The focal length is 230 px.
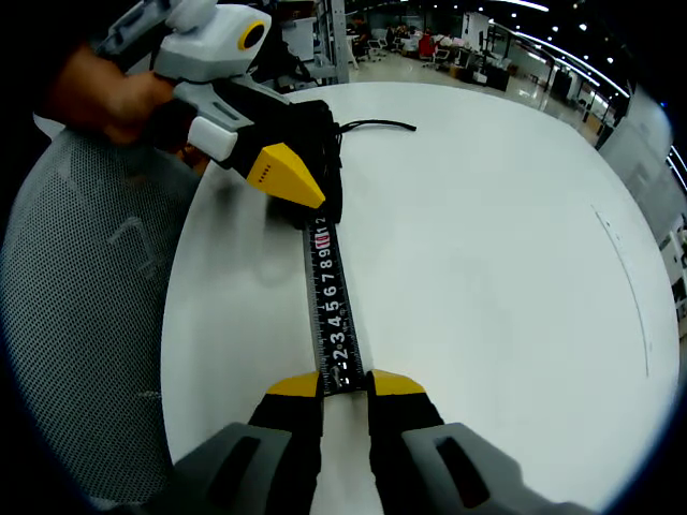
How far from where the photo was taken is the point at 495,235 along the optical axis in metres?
0.17

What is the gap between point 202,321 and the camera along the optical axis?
0.15 metres

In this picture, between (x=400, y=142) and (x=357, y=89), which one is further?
(x=357, y=89)

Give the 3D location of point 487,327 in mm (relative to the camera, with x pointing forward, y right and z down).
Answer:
(135, 100, 45)

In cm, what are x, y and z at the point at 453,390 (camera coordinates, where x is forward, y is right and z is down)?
(11.7, 6.8, 8.0)

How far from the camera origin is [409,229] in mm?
179

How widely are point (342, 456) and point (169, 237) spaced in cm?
26.4

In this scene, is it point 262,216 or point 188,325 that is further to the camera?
point 262,216

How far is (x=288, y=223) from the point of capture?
189mm

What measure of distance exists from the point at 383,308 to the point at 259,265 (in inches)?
3.94

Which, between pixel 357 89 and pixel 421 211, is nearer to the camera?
pixel 421 211

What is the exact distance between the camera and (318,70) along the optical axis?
68.4 cm

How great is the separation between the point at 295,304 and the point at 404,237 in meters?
0.10

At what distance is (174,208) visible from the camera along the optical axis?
0.21m

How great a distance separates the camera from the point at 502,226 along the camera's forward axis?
0.18 meters

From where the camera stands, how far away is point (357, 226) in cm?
18.2

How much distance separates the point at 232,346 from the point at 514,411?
208 millimetres
